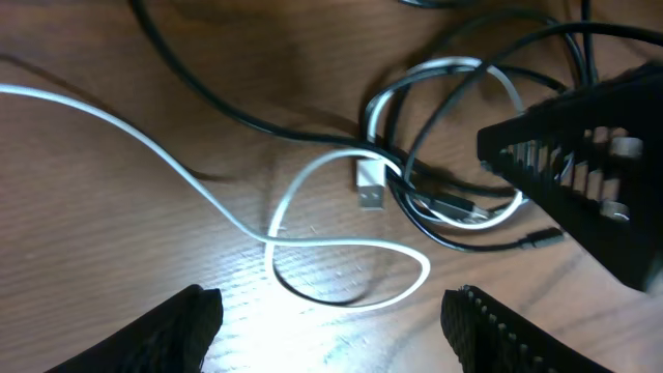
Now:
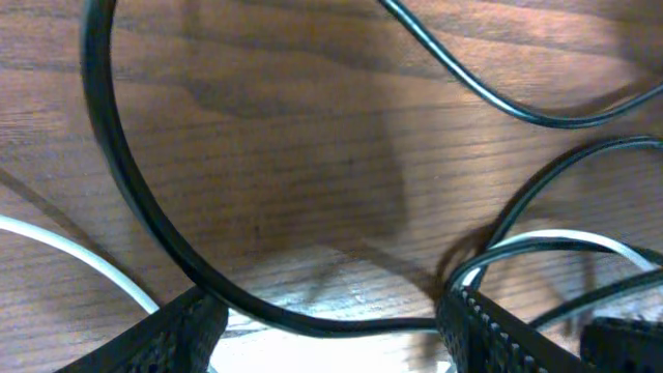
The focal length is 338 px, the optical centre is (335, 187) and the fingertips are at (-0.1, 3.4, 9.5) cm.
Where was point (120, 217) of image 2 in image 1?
[134, 97]
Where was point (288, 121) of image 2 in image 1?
[245, 25]
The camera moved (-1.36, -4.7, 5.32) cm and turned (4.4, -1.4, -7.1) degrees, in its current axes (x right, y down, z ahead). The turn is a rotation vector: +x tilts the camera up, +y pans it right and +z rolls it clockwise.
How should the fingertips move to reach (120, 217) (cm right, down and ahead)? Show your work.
Same point in image 1: (134, 97)
Lens distortion: small
With the camera's turn undone = (134, 97) rotated by (-4.4, 1.4, 7.1) degrees = (159, 103)
Parallax in y = 103 - 217 = -114 px
Pixels from centre = 103 - 187 = -84 px
Depth = (focal length × move down - pixels from centre × move ahead) / parallax = (338 × (-4.7) - (-84) × 5.32) / (-114) = (-1588.6 - (-446.88)) / (-114) = -1141.72 / (-114) = 10.0 cm
Right of the camera = (x - centre x) × depth / focal length = (120 - 335) × 10.0 / 338 = -6.4 cm
Down from the camera = (y - centre y) × depth / focal length = (217 - 187) × 10.0 / 338 = 0.9 cm
Offset = (right, down, depth) - fingertips = (-6.4, 0.9, 10.0) - (-0.1, 3.4, 9.5) = (-6.3, -2.5, 0.5) cm
Would the fingertips close on that exact spot? no
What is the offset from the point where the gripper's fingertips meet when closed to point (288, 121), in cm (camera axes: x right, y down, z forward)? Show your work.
Same point in image 1: (245, 25)
Lens distortion: small
With the camera's turn undone = (245, 25) rotated by (-4.4, 1.4, 7.1) degrees = (275, 48)
Parallax in y = 48 - 121 = -73 px
Pixels from centre = 48 - 187 = -139 px
Depth = (focal length × move down - pixels from centre × move ahead) / parallax = (338 × (-4.7) - (-139) × 5.32) / (-73) = (-1588.6 - (-739.48)) / (-73) = -849.12 / (-73) = 11.6 cm
Right of the camera = (x - centre x) × depth / focal length = (288 - 335) × 11.6 / 338 = -1.6 cm
Down from the camera = (y - centre y) × depth / focal length = (121 - 187) × 11.6 / 338 = -2.3 cm
Offset = (right, down, depth) - fingertips = (-1.6, -2.3, 11.6) - (-0.1, 3.4, 9.5) = (-1.5, -5.7, 2.1) cm
Would the fingertips close on that exact spot? no
